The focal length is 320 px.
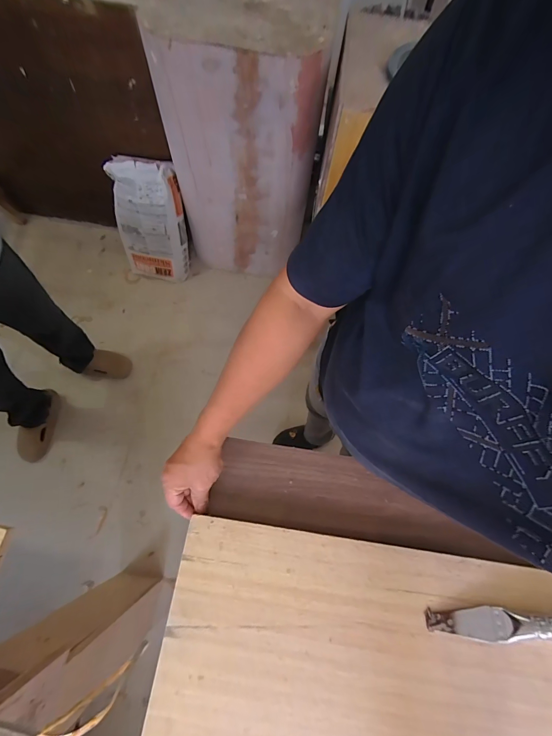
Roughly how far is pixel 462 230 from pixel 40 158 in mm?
1918

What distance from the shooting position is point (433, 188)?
18.4 cm

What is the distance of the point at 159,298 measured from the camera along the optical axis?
1463mm

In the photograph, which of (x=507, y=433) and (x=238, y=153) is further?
(x=238, y=153)

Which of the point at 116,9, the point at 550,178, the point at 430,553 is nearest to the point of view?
the point at 550,178

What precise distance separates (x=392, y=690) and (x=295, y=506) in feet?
0.758

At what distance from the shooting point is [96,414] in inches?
51.46

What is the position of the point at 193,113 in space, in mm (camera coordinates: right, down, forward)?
(-242, -744, 910)

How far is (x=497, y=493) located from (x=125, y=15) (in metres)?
1.515

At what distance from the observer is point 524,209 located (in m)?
0.160

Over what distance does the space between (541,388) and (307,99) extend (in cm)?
98.7

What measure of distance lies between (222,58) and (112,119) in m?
0.662

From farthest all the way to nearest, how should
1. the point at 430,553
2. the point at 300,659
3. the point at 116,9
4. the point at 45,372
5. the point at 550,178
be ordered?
the point at 45,372 > the point at 116,9 > the point at 430,553 > the point at 300,659 > the point at 550,178

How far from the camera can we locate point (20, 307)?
908mm

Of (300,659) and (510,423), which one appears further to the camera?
(300,659)

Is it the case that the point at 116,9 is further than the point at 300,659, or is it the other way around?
the point at 116,9

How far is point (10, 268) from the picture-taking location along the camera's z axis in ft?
2.737

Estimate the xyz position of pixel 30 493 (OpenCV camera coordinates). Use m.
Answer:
(-0.866, 0.442, 1.117)

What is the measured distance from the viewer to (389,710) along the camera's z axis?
376 mm

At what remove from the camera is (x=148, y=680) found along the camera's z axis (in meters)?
0.957

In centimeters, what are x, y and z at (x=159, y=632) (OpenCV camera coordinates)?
(-37.7, 85.3, 103.0)

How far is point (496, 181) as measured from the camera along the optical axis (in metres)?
0.164

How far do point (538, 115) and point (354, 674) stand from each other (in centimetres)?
54.5
